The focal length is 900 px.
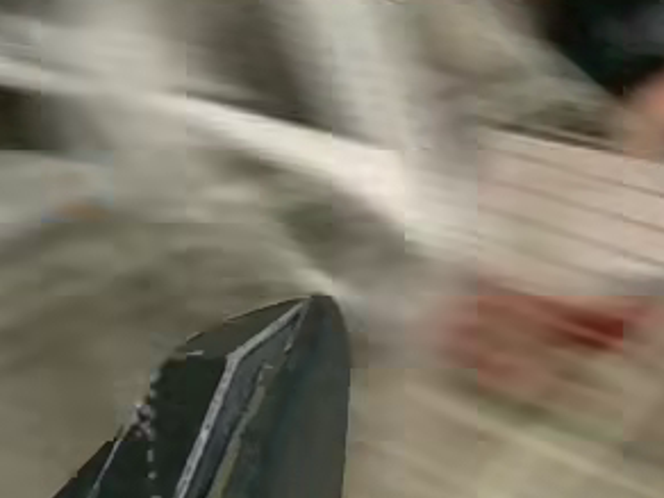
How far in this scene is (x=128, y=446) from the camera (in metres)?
0.069

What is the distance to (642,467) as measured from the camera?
0.363m

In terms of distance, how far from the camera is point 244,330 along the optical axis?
82 millimetres

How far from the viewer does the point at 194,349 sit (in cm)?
7.9

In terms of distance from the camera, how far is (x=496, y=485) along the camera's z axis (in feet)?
1.163

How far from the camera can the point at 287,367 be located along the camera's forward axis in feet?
0.254

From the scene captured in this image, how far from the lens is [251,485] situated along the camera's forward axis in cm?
6.6

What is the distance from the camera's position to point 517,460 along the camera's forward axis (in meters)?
0.369

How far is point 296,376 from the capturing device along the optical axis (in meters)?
0.077
